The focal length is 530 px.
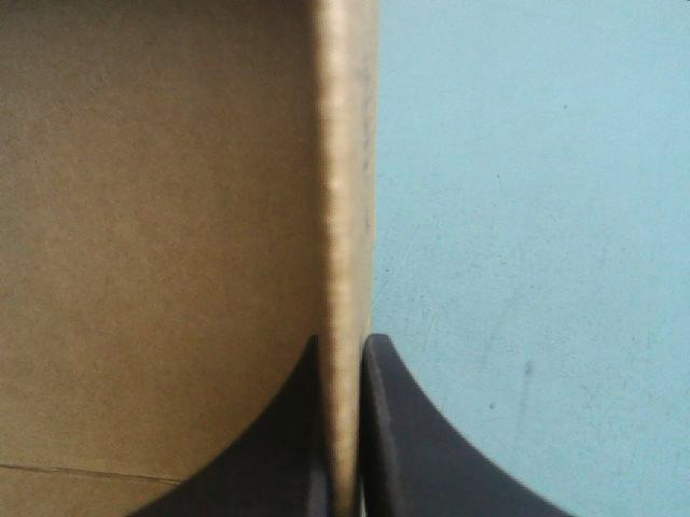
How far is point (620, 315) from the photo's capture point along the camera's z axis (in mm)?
391

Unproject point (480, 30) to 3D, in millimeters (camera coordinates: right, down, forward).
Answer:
(116, -173, 456)

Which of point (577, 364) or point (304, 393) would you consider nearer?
point (304, 393)

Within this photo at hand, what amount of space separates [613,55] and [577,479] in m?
0.340

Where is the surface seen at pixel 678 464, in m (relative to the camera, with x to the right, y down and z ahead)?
(0.227, 0.157, 0.362)

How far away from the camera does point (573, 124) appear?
0.436 metres

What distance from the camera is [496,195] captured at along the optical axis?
0.415 metres

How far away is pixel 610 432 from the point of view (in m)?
0.366

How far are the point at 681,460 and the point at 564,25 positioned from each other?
0.351 metres

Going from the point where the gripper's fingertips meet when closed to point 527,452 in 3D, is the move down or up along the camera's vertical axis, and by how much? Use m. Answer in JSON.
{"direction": "down", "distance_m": 0.115}

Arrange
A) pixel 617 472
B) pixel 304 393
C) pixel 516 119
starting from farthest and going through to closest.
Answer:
pixel 516 119
pixel 617 472
pixel 304 393

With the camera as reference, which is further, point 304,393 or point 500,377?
point 500,377

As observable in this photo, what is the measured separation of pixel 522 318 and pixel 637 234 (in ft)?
0.382

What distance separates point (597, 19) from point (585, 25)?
0.50 inches

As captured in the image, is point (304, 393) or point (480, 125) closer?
point (304, 393)

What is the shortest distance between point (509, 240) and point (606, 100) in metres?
0.152

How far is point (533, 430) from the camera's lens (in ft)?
1.194

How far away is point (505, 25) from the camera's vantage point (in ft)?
1.507

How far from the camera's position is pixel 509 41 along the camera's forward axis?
45.5 cm

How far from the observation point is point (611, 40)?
462mm

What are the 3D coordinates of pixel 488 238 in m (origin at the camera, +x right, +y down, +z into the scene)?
(0.110, 0.004, 0.404)

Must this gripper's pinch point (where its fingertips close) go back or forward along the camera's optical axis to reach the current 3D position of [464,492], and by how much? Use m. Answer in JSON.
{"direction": "back", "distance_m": 0.058}

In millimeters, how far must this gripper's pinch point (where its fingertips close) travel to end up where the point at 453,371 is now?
270

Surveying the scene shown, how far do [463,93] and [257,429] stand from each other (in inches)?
15.86

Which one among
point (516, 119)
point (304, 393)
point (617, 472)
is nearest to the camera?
point (304, 393)

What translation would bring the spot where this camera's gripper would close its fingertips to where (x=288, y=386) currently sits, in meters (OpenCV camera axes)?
(-0.011, -0.005, -0.028)

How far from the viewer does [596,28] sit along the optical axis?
18.29 inches
